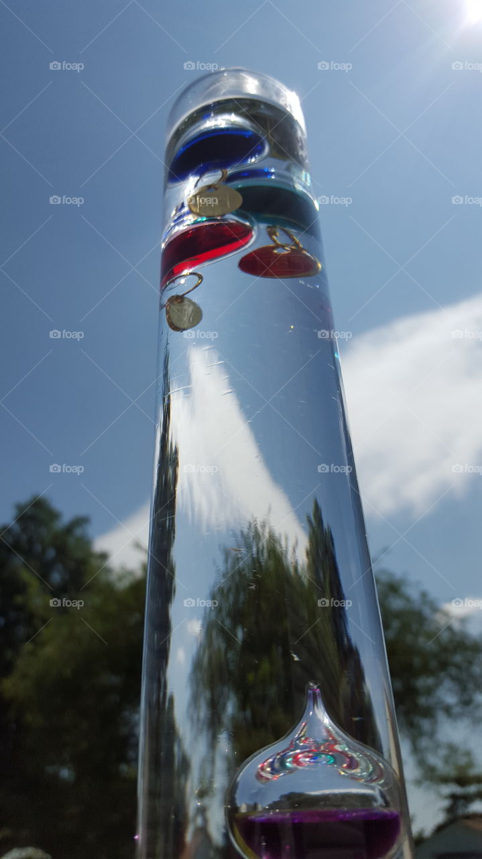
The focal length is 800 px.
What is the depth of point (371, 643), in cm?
17.6
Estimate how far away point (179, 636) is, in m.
0.175
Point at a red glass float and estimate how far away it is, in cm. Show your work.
Position in the image: (202, 245)
Opposite edges: (161, 264), (249, 224)
Size in the image = sqrt((249 - 161)^2 + (264 - 224)^2) = 97 px
True size: about 2.6 cm
Distance = focal length * true size / size in the image = 800 * 2.6 / 97 = 21.4 cm
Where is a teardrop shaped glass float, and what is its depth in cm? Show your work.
Position in the image: (216, 151)
Opposite edges: (171, 165), (261, 138)
Size in the image = sqrt((261 - 171)^2 + (165 - 138)^2) = 94 px
True size: about 2.7 cm
Distance = focal length * true size / size in the image = 800 * 2.7 / 94 = 23.0 cm
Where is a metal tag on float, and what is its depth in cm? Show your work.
Position in the image: (214, 199)
Opposite edges: (189, 206), (239, 193)
Size in the image = sqrt((239 - 189)^2 + (206 - 193)^2) = 52 px
True size: about 1.4 cm
Distance = focal length * true size / size in the image = 800 * 1.4 / 52 = 21.5 cm
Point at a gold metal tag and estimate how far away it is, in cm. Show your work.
Position in the image: (183, 305)
Opposite edges: (179, 330), (187, 272)
Size in the image = sqrt((187 - 179)^2 + (330 - 272)^2) = 59 px
True size: about 1.5 cm
Distance = focal length * true size / size in the image = 800 * 1.5 / 59 = 20.3 cm
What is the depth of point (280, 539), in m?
0.178
